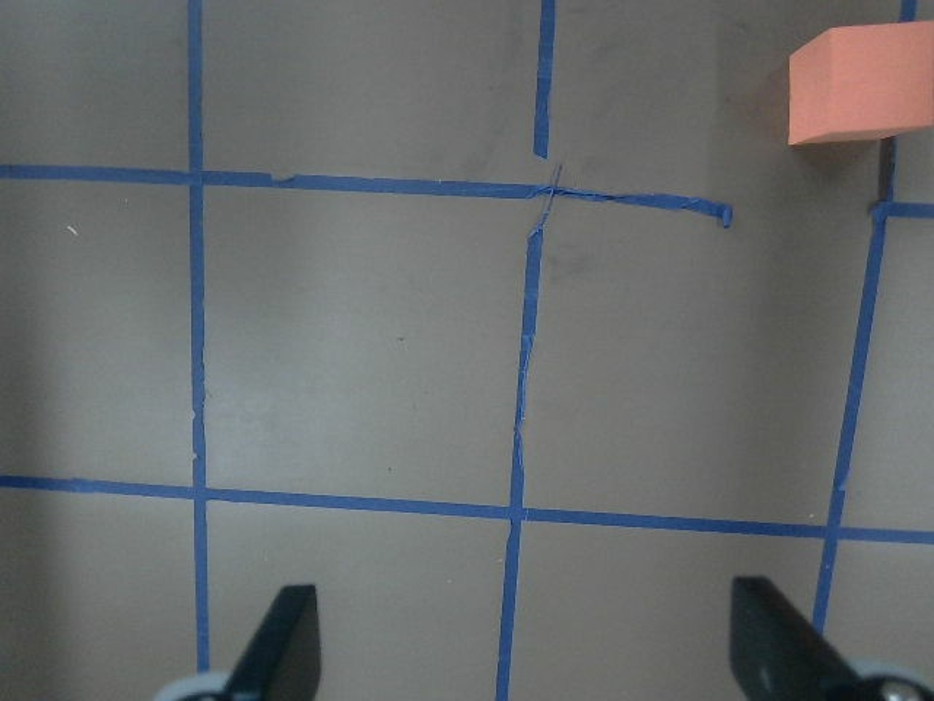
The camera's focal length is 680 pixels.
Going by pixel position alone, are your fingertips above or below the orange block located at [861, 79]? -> below
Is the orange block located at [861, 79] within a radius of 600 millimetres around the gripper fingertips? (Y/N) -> Y
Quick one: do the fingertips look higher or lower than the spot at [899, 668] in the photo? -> higher
